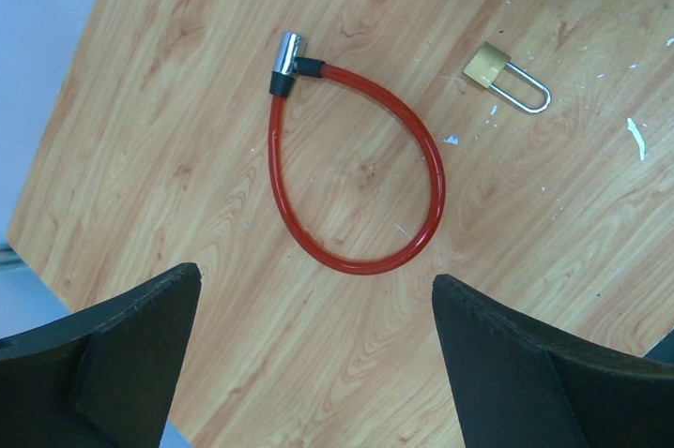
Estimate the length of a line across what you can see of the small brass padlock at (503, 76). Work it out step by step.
Actual size ≈ 7.3 cm
Opposite edges: (474, 56), (548, 106)
Apparent size = √((548 − 474)² + (106 − 56)²) = 89 px
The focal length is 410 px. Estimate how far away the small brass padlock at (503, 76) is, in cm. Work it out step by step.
Distance from the camera = focal length × actual size ÷ apparent size = 410 × 7.3 ÷ 89 = 33.6 cm
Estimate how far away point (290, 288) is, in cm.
44.0
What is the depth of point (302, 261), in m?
0.431
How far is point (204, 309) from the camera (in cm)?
48.8
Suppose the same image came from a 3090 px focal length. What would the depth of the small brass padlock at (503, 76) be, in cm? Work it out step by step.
Distance from the camera = focal length × actual size ÷ apparent size = 3090 × 7.3 ÷ 89 = 253.4 cm
